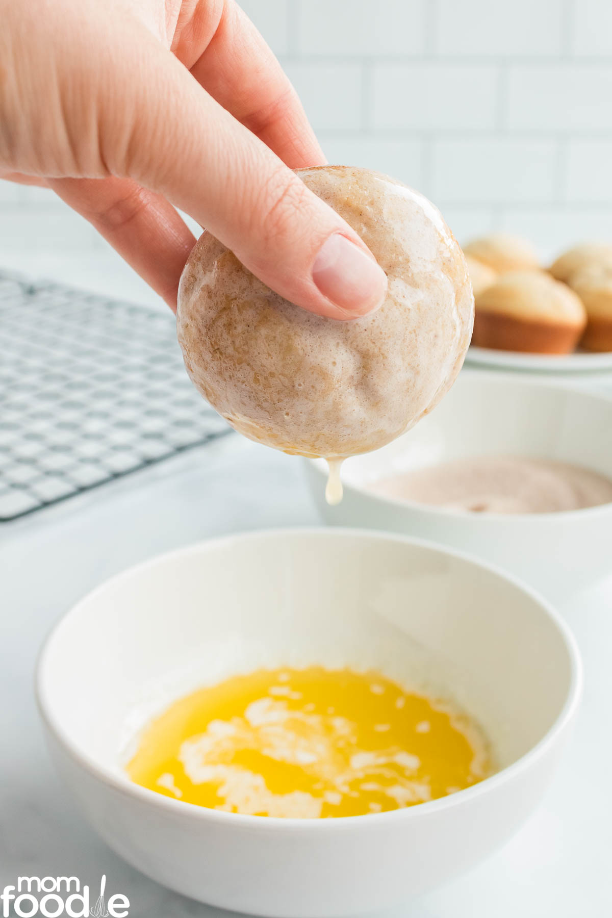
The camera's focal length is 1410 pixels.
How far away from the viewer does the baked muffin at 331,356 sit? 31.7 cm.
How far away from the viewer does point 327,703 sit? 40.3 cm.
How far away from the viewer does point 320,233 sit? 30.4 cm.
How far away from the viewer does point 535,691 sit? 37.8 cm.
How far away from the viewer does point 78,42 sit? 29.2 cm.
Please compute the straight-line distance between point 327,703 and the baked muffin at 331,356. 12.7 cm.
